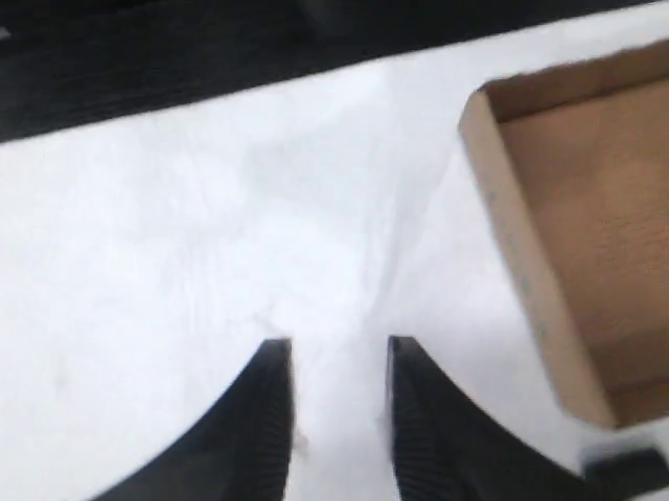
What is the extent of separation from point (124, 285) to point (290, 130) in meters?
0.130

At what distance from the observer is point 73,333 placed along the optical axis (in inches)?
11.50

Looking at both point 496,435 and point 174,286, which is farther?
point 174,286

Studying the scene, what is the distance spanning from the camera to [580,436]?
0.871ft

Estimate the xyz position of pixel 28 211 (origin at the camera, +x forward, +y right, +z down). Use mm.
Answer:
(307, -180, -10)

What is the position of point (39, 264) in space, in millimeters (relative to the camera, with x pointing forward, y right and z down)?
(301, -171, 21)

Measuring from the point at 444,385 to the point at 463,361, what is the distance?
0.644ft

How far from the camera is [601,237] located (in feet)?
0.929

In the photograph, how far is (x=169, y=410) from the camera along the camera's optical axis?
0.281 meters

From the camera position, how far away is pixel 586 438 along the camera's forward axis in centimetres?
26.5

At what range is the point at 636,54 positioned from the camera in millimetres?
270

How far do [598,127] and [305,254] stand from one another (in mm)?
180

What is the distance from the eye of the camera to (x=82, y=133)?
1.031 feet

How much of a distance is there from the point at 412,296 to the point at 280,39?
176 millimetres

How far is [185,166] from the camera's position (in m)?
0.306

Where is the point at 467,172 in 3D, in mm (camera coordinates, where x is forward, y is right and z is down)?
(296, 76, -32)

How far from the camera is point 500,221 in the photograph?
28.1 centimetres

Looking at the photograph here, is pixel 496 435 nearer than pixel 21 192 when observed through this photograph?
Yes

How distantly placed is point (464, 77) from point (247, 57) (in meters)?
0.132

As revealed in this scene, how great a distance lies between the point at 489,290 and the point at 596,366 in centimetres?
6.5
